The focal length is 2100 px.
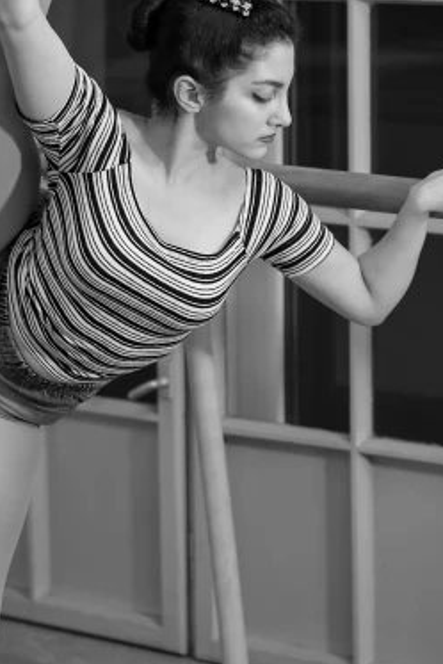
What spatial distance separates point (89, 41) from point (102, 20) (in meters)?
0.05

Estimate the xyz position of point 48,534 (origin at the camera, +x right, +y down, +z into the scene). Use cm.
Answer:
(-33, 39, 404)

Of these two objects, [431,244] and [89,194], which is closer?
[89,194]

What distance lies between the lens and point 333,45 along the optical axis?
3595 mm

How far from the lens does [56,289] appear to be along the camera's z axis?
251cm

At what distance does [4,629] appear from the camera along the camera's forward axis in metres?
4.02

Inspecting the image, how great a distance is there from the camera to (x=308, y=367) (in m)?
3.74

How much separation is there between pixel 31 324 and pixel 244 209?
307 millimetres

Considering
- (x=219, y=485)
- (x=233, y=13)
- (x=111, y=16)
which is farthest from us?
(x=111, y=16)

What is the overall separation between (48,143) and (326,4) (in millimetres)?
1249

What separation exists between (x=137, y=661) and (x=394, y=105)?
1120 mm

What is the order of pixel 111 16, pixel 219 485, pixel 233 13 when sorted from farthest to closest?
1. pixel 111 16
2. pixel 219 485
3. pixel 233 13

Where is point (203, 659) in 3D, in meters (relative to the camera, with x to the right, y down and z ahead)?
(-0.03, 0.60, 3.85)

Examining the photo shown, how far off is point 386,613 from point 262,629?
26 cm

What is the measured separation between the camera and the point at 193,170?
8.43 feet

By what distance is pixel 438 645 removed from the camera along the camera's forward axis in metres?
3.59

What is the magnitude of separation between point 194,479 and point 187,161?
4.40 feet

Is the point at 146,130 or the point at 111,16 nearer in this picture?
the point at 146,130

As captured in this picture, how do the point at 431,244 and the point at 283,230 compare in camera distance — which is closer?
the point at 283,230

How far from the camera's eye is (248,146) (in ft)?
8.31

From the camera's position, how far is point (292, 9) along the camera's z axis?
363 cm

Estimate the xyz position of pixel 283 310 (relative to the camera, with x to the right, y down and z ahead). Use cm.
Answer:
(11, -4, 375)

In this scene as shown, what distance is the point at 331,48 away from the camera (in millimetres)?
3599
